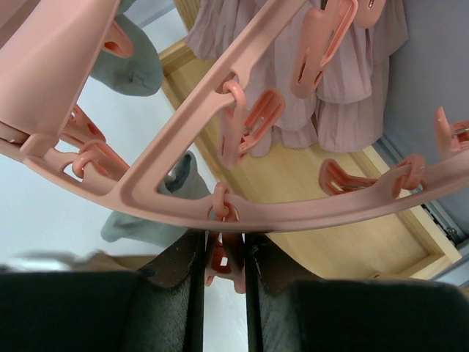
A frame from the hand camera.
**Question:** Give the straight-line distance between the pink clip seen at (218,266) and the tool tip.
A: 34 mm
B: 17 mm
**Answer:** A

